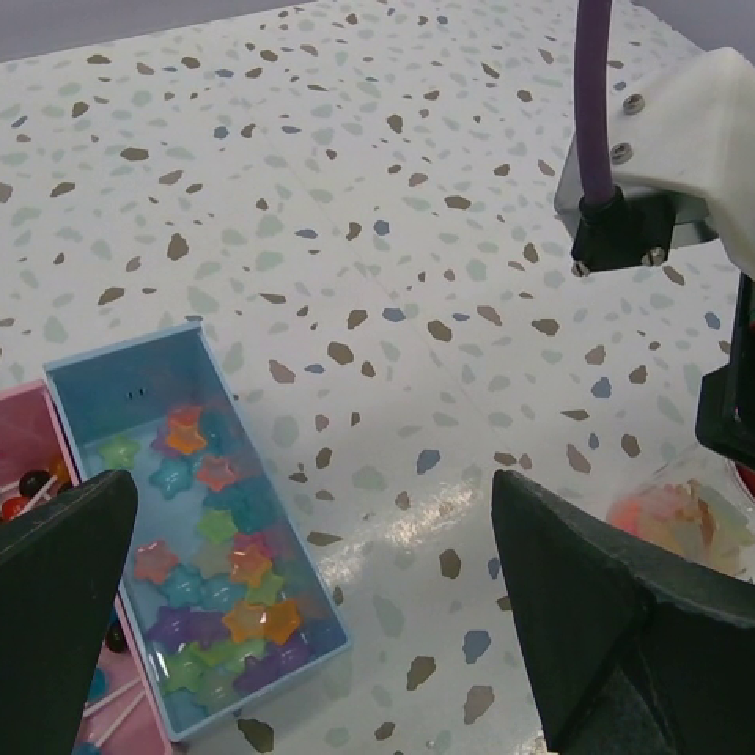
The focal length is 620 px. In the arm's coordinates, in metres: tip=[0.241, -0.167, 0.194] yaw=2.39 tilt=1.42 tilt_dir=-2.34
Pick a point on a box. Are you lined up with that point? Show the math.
Box: pixel (217, 559)
Going straight down, the gripper lands at: (290, 631)
Offset right in the picture ~ -0.038 m
Offset up in the picture ~ 0.035 m
Picture right, in the arm's axes = (cos(yaw), sin(yaw)) = (cos(2.39), sin(2.39)) = (-0.731, 0.683)
Picture up, in the arm's axes = (-sin(yaw), cos(yaw)) = (-0.683, -0.731)
Move = offset right * picture right + offset up * picture up = -0.038 * (-0.731, 0.683) + 0.035 * (-0.683, -0.731) = (0.004, -0.052) m
New position = tip + move = (0.241, -0.167) + (0.004, -0.052) = (0.245, -0.219) m
Length of the move = sqrt(0.004**2 + (-0.052)**2) = 0.052 m
Lined up (within 0.02 m)? 0.052 >= 0.02, so no
